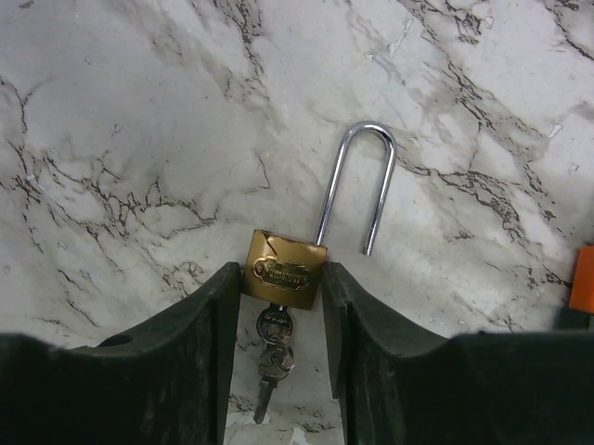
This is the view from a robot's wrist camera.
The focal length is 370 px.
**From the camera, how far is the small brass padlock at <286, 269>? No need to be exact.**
Somewhere near 142 mm.

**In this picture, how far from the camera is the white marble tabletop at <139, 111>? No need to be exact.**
152 mm.

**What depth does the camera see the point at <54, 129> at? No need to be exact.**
The point at <54, 129> sits about 153 mm away.

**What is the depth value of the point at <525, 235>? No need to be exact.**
150 mm.

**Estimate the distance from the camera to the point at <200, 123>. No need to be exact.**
152 mm from the camera.

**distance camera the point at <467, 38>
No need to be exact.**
The camera is 147 mm from the point at <467, 38>.

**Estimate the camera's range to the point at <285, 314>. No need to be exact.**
It's 150 mm away.

